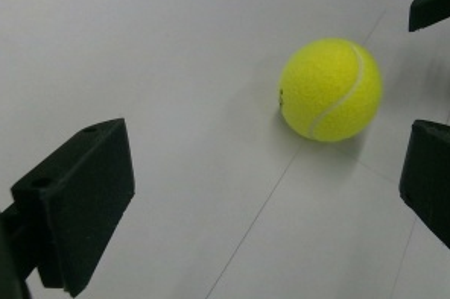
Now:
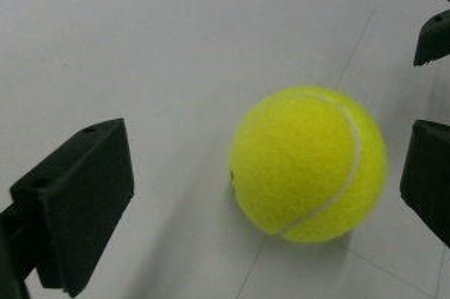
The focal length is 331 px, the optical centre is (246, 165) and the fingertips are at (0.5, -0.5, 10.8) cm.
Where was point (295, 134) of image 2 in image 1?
[323, 58]
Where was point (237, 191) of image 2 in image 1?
[285, 101]
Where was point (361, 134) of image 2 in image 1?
[363, 60]
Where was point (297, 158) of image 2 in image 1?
[323, 71]
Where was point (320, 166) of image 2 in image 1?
[337, 75]
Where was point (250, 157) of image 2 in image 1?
[294, 74]
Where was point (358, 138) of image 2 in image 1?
[361, 62]
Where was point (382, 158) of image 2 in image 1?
[377, 77]
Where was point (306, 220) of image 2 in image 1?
[328, 112]
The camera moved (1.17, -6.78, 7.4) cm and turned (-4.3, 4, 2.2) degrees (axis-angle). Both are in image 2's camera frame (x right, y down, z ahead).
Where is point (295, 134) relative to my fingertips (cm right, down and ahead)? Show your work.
Match in image 1: (323, 58)
Lens distortion: small
With the camera's turn undone = (323, 58) rotated by (4.3, -4, -2.2) degrees = (296, 29)
Shift in y = 29 − 134 = -105 px
Pixels from centre = 29 − 165 = -136 px
Depth = (focal length × move down − pixels from centre × move ahead) ÷ shift = (331 × (-6.78) − (-136) × 7.4) ÷ (-105) = (-2244.18 − (-1006.4)) ÷ (-105) = -1237.78 ÷ (-105) = 11.8 cm
Right of the camera = (x − centre x) × depth ÷ focal length = (295 − 246) × 11.8 ÷ 331 = 1.7 cm
Down from the camera = (y − centre y) × depth ÷ focal length = (134 − 165) × 11.8 ÷ 331 = -1.1 cm
From the fingertips = (right, down, depth) − fingertips = (1.7, -1.1, 11.8) − (0.5, -0.5, 10.8) = (1.2, -0.6, 1.0) cm
If I closed now, would that point be between the fingertips? maybe
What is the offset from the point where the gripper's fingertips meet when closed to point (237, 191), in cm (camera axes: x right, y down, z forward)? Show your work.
Match in image 1: (285, 101)
Lens distortion: small
With the camera's turn undone = (285, 101) rotated by (4.3, -4, -2.2) degrees = (259, 74)
Shift in y = 74 − 191 = -117 px
Pixels from centre = 74 − 165 = -91 px
Depth = (focal length × move down − pixels from centre × move ahead) ÷ shift = (331 × (-6.78) − (-91) × 7.4) ÷ (-117) = (-2244.18 − (-673.4)) ÷ (-117) = -1570.78 ÷ (-117) = 13.4 cm
Right of the camera = (x − centre x) × depth ÷ focal length = (237 − 246) × 13.4 ÷ 331 = -0.4 cm
Down from the camera = (y − centre y) × depth ÷ focal length = (191 − 165) × 13.4 ÷ 331 = 1.1 cm
From the fingertips = (right, down, depth) − fingertips = (-0.4, 1.1, 13.4) − (0.5, -0.5, 10.8) = (-0.9, 1.6, 2.6) cm
If I closed now, would that point be between the fingertips? no
